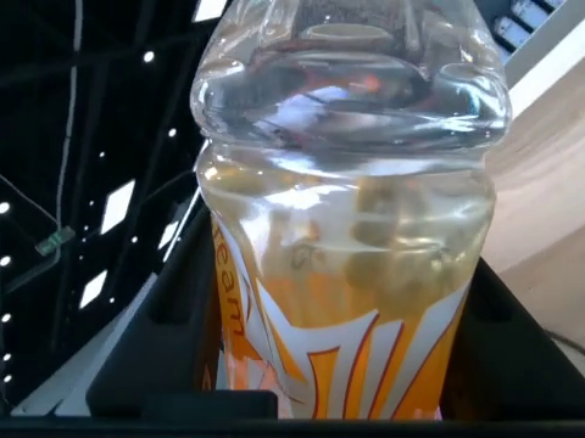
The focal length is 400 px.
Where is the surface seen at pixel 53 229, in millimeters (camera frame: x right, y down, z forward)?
(-2103, 92, 3456)

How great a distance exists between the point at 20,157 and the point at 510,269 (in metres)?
3.283

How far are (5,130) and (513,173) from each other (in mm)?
3166

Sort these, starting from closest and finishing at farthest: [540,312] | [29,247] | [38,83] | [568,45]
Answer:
[568,45], [540,312], [38,83], [29,247]

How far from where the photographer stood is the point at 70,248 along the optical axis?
371.6cm

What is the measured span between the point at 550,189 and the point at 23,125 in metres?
3.205

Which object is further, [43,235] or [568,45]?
[43,235]

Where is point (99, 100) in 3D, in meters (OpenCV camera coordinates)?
(-1.497, -0.919, 3.054)

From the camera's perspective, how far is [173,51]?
3.313 m

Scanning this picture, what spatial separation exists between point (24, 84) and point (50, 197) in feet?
3.256

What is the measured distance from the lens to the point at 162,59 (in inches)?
128.77

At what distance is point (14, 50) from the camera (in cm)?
243.3

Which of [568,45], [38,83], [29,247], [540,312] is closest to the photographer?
[568,45]

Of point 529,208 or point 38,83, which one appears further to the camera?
point 38,83

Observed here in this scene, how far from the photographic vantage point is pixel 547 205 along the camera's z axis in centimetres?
46.3

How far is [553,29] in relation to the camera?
31.6 centimetres

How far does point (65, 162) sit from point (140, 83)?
882 mm

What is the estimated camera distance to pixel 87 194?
351.1 centimetres

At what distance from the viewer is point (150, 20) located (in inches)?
118.91

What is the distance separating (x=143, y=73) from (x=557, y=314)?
3.426 meters

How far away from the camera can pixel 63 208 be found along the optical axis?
3.412 metres

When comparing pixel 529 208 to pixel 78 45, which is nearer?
pixel 529 208

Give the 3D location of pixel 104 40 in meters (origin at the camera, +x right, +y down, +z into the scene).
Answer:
(-1.357, -1.285, 2.835)
